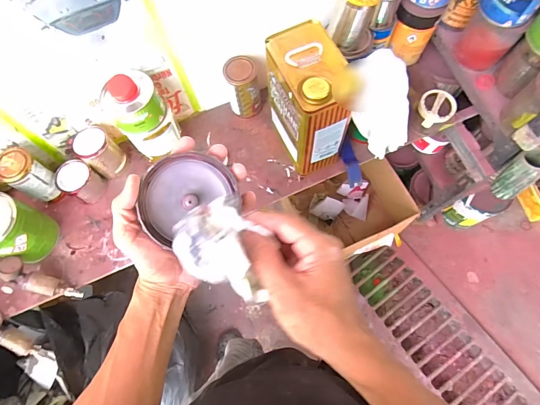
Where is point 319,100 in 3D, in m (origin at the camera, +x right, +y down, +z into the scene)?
(0.079, -0.162, 0.543)

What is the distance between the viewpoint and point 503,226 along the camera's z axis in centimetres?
138.2

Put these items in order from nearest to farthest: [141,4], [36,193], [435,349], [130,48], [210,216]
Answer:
[210,216]
[141,4]
[130,48]
[36,193]
[435,349]

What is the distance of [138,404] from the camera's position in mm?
330

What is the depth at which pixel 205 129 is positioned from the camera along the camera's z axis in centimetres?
82.4

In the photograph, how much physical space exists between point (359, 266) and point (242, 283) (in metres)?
1.188

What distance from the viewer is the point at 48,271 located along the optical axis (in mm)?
709

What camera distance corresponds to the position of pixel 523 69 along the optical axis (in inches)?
27.17

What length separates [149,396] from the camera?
339 mm

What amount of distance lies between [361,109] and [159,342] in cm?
53.7

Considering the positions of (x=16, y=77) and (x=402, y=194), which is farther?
(x=402, y=194)

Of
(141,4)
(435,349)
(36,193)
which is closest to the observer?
(141,4)

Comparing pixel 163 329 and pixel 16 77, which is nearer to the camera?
pixel 163 329

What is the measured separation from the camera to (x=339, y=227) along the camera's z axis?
1.364 m

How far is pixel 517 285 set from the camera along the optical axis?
1.310 m

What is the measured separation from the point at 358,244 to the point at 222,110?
0.643 meters

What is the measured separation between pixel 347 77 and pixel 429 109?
0.274 meters

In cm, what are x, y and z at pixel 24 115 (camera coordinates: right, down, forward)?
(-45.3, -16.1, 63.2)

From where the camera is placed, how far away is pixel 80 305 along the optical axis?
103.4 centimetres

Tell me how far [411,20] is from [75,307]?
1.173 m

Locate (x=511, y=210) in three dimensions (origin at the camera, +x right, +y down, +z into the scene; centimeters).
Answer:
(97.0, 3.3, 137.2)

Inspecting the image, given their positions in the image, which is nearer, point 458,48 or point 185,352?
point 458,48

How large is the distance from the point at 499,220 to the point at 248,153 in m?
1.166
